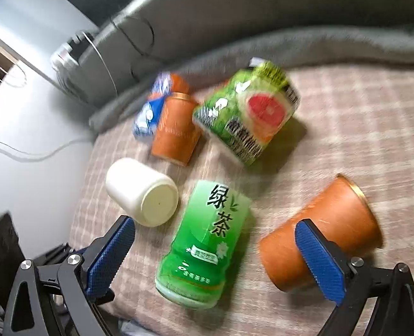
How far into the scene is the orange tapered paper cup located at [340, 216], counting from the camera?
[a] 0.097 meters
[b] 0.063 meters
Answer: a
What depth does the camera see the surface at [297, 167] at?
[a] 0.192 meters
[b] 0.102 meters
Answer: a
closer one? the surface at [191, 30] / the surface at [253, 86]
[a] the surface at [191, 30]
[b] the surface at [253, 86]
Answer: b
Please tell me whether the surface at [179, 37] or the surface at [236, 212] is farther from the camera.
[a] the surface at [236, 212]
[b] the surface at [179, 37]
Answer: b
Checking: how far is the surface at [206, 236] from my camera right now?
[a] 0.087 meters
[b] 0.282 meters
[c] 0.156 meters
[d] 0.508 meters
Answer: c
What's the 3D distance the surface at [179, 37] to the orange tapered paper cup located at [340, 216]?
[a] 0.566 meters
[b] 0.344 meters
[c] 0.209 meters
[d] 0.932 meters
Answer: b
